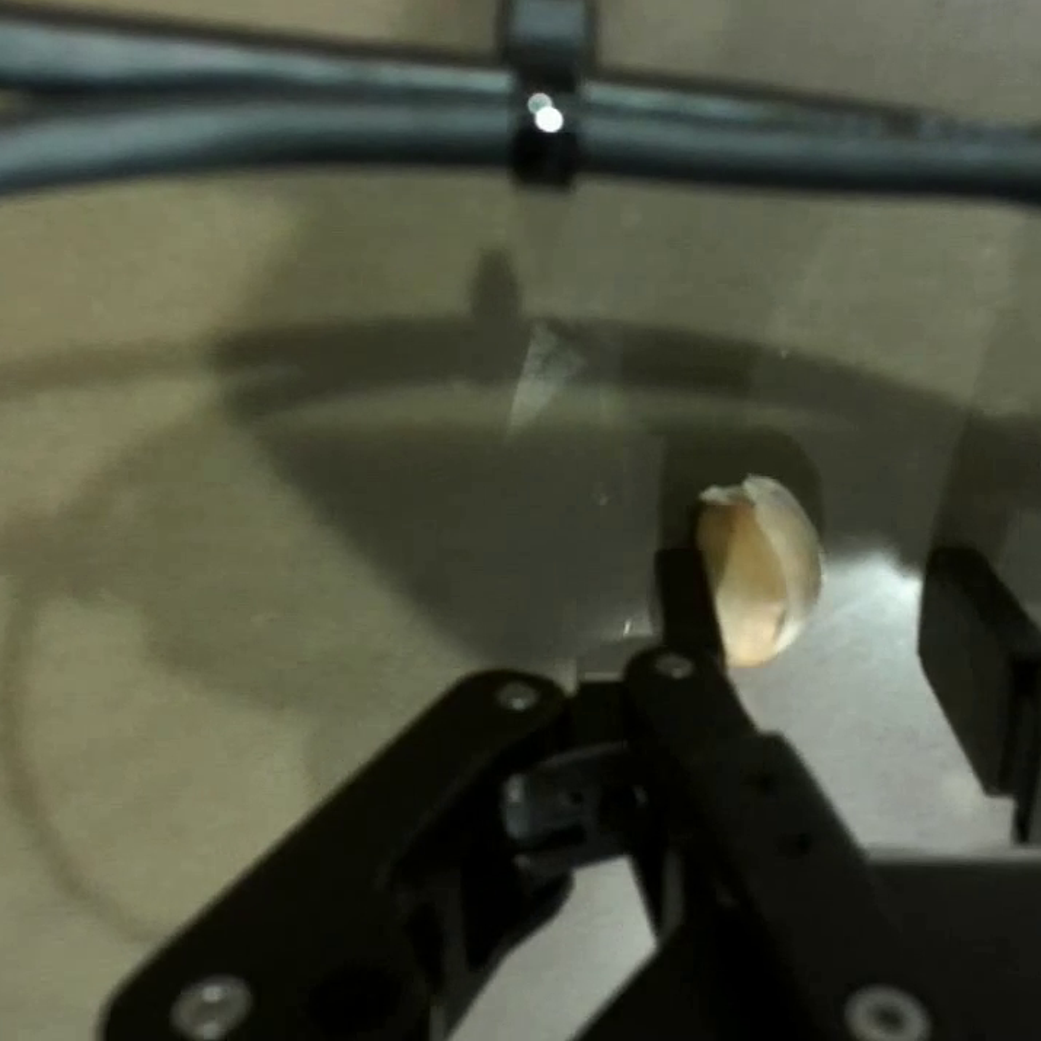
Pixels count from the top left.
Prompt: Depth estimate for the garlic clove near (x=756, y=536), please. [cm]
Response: approximately 15.5 cm

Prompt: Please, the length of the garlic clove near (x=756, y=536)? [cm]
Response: approximately 2.7 cm

